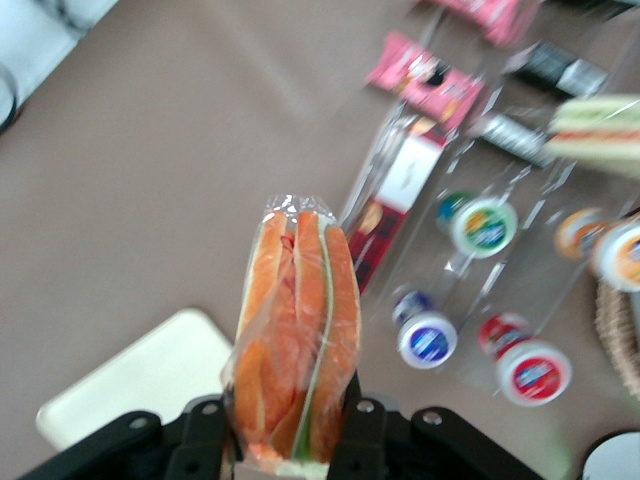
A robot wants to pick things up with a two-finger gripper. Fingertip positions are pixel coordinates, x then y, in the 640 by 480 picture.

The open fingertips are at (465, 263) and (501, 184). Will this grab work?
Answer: Yes

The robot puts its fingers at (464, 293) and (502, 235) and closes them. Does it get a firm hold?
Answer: No

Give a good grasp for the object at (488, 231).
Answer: [[452, 253], [499, 189]]

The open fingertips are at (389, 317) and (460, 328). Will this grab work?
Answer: Yes

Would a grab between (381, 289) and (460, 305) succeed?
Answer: No

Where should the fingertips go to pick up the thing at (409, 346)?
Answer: [[389, 342], [459, 319]]

